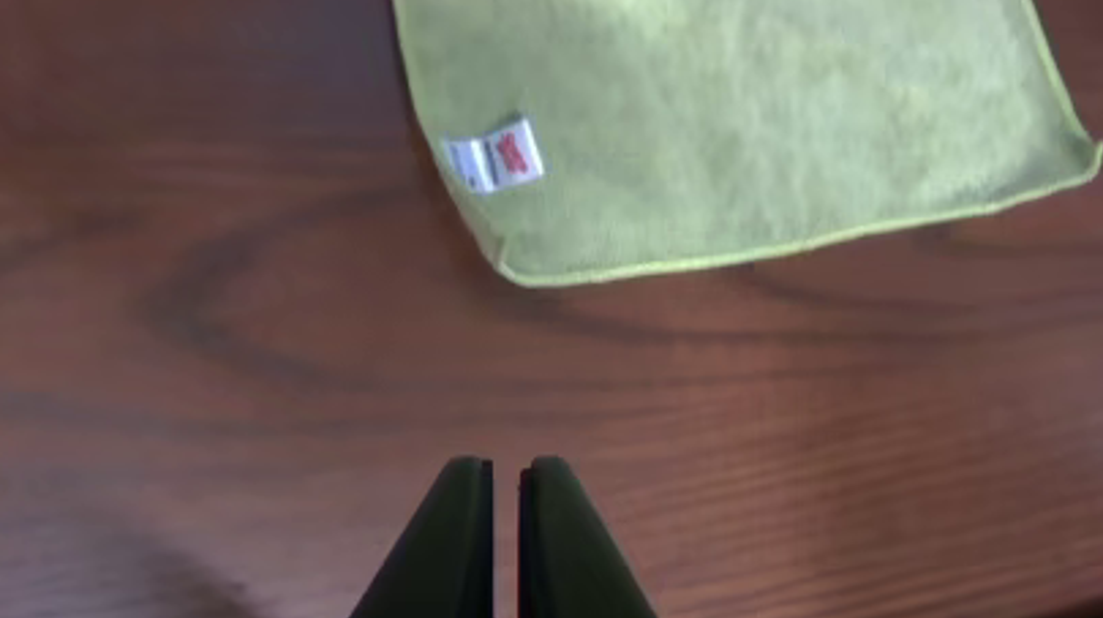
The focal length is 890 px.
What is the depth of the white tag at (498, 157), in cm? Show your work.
Actual size: about 3.2 cm
Edges: (456, 170), (537, 147)
Size in pixels = sqrt((537 - 456)^2 + (170 - 147)^2) = 84 px
Depth = focal length * actual size / size in pixels = 890 * 3.2 / 84 = 33.9 cm
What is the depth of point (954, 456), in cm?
34.8
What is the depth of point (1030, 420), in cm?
36.1
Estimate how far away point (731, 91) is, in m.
0.36
